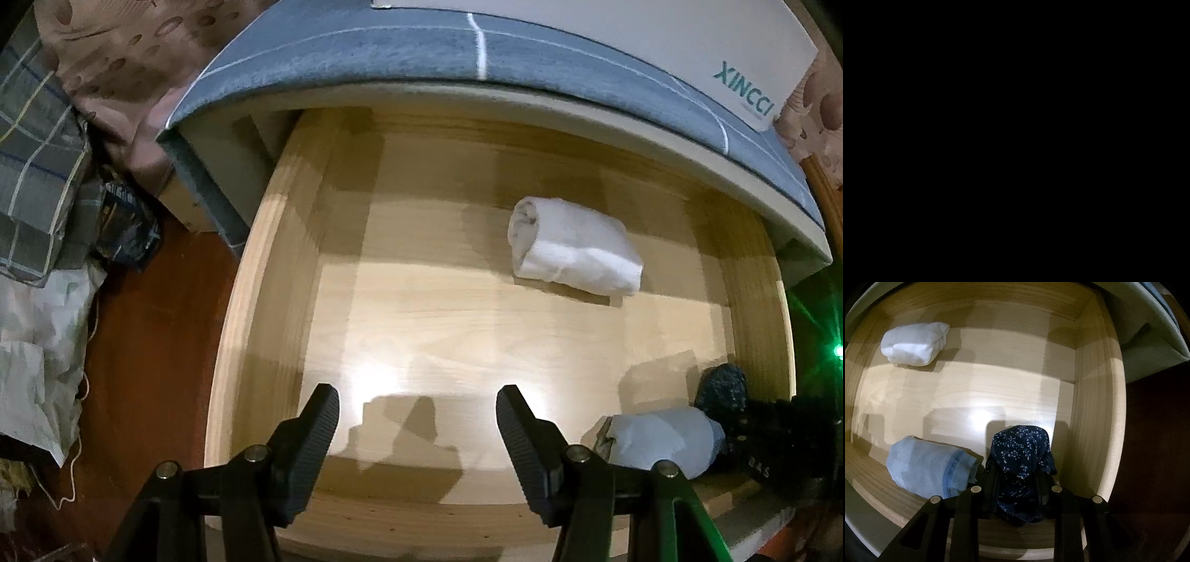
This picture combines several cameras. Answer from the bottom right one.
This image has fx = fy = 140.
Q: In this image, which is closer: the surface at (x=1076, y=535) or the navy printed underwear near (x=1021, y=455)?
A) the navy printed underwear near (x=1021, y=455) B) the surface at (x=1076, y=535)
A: B
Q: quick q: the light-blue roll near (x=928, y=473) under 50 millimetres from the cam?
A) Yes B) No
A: B
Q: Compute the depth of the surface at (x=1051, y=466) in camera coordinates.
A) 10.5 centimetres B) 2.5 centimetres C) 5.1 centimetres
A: A
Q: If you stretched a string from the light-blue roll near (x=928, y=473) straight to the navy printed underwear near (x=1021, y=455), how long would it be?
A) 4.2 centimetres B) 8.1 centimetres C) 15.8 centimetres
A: B
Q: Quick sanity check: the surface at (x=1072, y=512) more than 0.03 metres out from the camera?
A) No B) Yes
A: B
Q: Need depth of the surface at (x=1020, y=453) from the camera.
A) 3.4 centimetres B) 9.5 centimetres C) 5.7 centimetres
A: B
